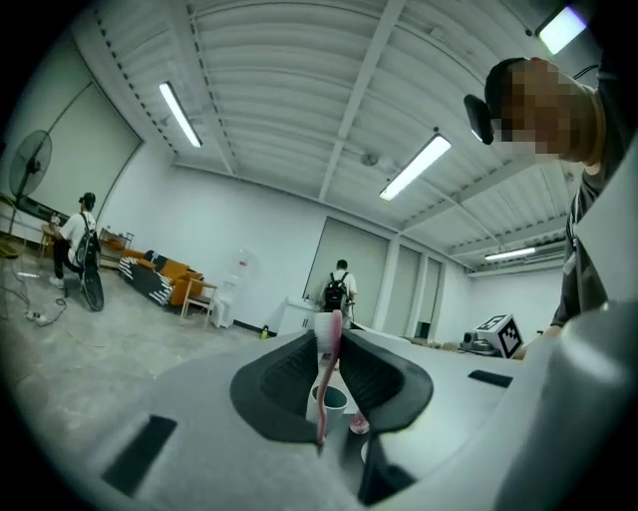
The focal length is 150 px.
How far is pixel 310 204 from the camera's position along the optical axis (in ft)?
10.073

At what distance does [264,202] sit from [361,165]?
1.965 m

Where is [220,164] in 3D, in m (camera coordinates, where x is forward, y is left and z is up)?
(2.565, 2.226, 1.971)

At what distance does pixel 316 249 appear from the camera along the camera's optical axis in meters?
2.976

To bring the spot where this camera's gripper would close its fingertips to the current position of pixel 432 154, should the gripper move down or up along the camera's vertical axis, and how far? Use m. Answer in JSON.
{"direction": "up", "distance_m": 1.073}

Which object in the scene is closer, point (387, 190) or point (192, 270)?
point (387, 190)

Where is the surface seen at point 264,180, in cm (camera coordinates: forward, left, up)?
(270.9, 119.5, 151.4)

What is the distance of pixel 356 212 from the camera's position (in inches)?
117.94

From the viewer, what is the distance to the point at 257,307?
2.510 metres

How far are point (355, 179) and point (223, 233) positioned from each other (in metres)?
2.600

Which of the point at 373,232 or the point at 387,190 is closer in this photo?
the point at 387,190

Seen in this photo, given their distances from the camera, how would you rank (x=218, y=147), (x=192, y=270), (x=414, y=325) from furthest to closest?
(x=414, y=325), (x=192, y=270), (x=218, y=147)

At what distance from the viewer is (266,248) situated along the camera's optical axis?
2731 millimetres

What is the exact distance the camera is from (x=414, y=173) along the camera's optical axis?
4.801ft

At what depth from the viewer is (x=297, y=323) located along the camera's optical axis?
2.111 meters

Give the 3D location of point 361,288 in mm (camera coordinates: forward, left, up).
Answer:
(3083, -772, -694)

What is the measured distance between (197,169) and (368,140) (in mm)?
3634

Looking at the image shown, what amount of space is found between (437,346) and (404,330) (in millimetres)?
963

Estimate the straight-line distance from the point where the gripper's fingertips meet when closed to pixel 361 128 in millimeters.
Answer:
2089

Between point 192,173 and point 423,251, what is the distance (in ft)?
19.392

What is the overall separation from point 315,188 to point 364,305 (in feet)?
8.627

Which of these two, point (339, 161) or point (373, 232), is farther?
point (373, 232)

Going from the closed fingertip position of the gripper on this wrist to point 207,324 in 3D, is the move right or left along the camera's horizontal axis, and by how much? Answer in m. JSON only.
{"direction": "left", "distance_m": 1.813}

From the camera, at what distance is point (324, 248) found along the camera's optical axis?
3.055 meters

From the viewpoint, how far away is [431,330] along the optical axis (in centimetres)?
328.4

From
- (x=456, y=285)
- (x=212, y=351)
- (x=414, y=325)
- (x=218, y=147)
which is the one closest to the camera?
(x=212, y=351)

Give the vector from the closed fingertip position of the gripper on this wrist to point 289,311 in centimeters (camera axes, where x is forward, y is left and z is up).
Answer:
(200.0, 52.2, -77.0)
